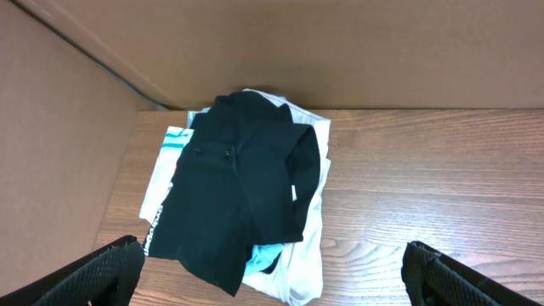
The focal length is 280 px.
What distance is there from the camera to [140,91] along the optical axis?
0.628 metres

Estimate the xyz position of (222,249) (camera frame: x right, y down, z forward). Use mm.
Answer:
(-60, 113, 326)

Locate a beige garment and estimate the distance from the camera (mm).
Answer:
(303,260), 423 mm

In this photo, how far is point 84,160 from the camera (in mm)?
525

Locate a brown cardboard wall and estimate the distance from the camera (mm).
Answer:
[358, 51], 380 mm

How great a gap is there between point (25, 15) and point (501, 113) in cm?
78.6

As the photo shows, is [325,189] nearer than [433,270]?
No

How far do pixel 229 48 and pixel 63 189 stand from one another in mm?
384

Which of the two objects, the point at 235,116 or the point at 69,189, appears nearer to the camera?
the point at 235,116

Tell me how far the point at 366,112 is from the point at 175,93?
398 millimetres

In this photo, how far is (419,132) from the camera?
1.671ft

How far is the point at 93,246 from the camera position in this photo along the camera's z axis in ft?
1.830

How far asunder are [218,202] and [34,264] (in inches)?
14.22

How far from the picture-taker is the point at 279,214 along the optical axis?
34.0 cm

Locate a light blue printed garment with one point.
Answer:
(174,140)

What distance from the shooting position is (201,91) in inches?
22.05

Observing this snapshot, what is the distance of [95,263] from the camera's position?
0.072m

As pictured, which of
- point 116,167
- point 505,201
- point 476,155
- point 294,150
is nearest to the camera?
point 294,150

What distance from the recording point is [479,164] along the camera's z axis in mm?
466

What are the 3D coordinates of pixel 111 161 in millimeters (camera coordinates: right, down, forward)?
(-348, 16, 593)

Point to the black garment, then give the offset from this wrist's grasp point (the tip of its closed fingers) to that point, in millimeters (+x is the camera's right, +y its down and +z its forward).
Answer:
(238,195), offset (-40, 17, 238)
